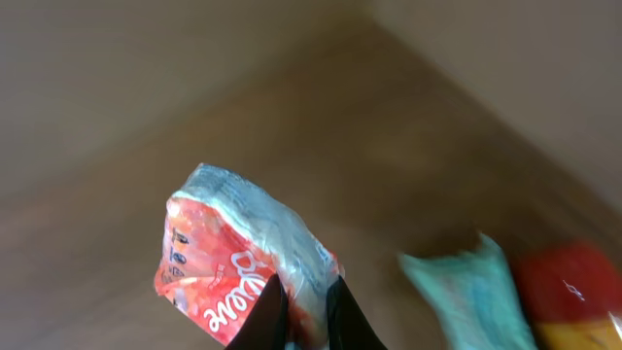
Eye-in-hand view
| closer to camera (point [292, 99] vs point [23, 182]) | Point [23, 182]. |
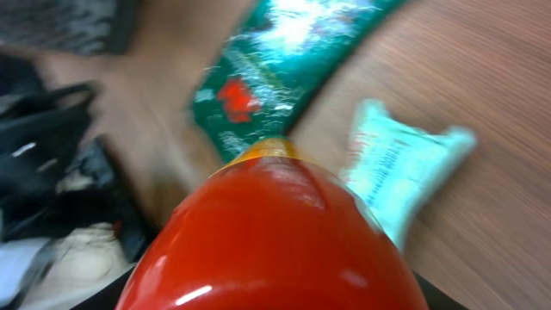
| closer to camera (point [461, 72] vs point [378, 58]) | Point [461, 72]. |
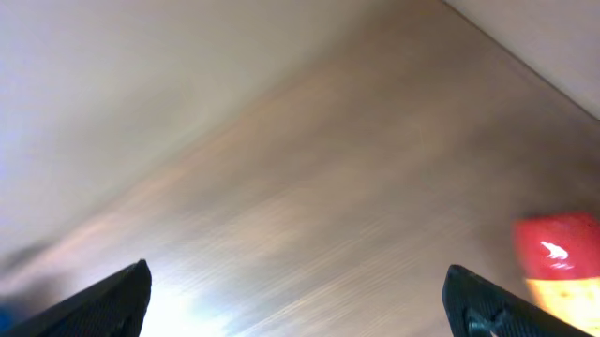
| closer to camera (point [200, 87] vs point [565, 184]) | Point [565, 184]. |
